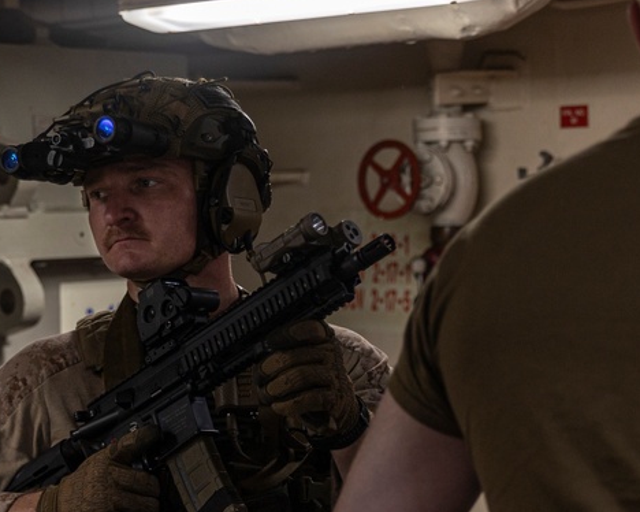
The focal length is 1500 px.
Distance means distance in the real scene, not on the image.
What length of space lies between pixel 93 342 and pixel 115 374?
0.30ft

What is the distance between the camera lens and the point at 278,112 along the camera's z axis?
5.19m

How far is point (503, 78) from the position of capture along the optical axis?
14.8 feet

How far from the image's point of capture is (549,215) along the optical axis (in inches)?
54.9

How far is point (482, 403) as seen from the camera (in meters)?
1.41

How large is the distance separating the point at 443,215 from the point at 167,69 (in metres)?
0.98

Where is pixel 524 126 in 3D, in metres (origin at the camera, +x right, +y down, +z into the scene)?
(0.61, -0.39, 4.50)

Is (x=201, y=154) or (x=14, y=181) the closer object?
(x=201, y=154)

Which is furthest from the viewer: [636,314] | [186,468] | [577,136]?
[577,136]

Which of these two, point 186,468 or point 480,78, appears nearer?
point 186,468

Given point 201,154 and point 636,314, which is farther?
point 201,154

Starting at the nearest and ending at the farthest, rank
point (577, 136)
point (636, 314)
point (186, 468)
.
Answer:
point (636, 314), point (186, 468), point (577, 136)

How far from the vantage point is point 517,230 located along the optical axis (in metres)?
1.41

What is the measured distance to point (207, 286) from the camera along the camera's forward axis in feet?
8.78

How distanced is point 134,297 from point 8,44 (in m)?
2.11

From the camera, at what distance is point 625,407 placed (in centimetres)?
130

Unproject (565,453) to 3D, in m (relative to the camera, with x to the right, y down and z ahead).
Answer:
(0.22, 0.18, 1.34)

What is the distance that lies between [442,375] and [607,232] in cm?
25

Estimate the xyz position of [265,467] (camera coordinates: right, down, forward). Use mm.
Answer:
(-92, 358, 2534)

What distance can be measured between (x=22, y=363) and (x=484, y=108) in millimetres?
2245

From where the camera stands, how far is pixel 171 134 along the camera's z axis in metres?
2.57

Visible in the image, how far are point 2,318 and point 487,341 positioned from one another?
330 cm

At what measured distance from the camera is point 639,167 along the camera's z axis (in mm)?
1358
